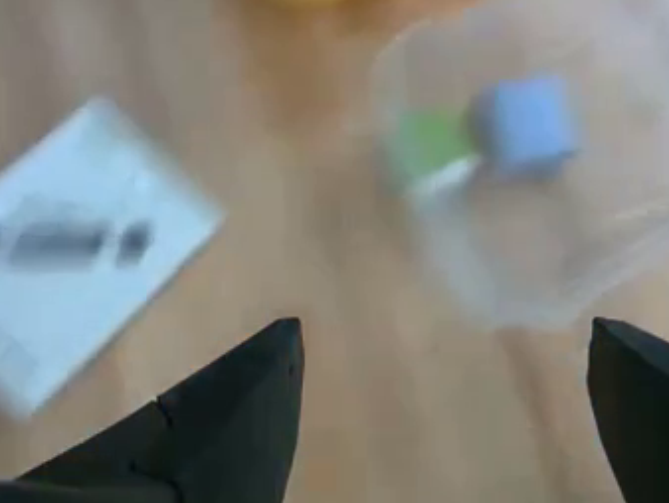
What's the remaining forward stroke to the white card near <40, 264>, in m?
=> Around 0.162 m
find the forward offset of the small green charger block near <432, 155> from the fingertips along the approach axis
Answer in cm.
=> Around 20.6 cm
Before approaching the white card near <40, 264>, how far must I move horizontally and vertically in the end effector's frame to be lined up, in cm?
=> Left: 16.7 cm, then down: 4.9 cm
